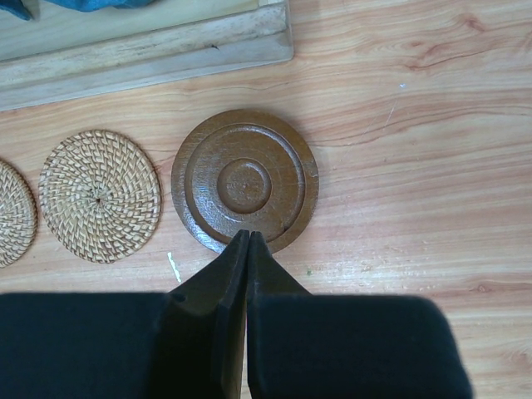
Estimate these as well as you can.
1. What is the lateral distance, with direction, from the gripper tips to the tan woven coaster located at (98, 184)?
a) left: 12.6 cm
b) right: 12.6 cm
a
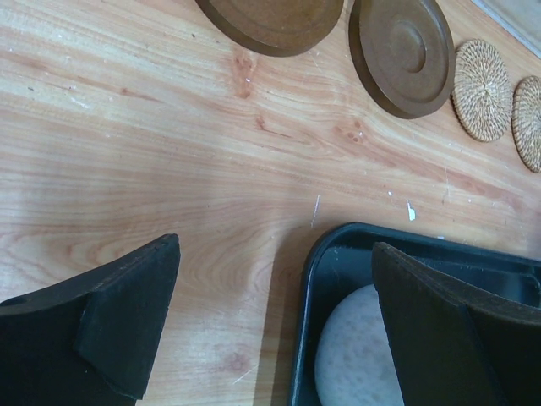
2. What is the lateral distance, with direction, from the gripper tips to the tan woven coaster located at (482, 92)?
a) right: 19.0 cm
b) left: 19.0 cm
a
